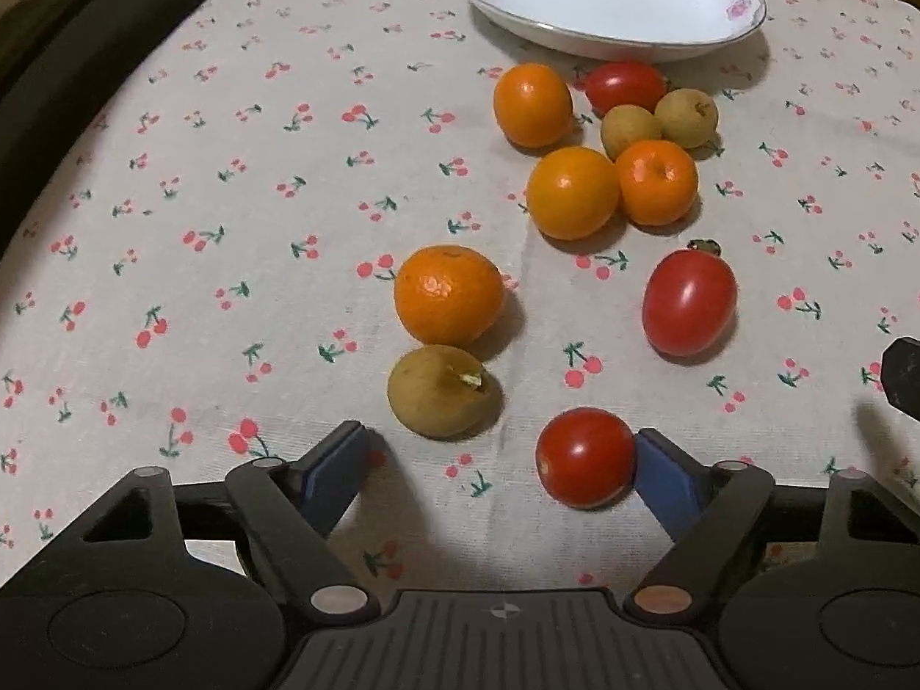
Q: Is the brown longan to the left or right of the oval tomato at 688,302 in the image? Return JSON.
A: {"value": "left"}
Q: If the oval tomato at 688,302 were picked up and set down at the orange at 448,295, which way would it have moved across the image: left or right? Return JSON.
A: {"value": "left"}
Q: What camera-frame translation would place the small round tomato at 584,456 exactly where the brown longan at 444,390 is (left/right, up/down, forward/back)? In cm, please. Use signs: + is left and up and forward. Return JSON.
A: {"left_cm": 3.8, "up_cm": 1.7, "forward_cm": 0.8}
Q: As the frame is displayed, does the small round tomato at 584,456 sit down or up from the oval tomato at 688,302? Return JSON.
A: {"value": "down"}
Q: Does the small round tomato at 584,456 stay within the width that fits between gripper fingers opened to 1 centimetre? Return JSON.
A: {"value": false}
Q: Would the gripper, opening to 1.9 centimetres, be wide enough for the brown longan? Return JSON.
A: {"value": false}
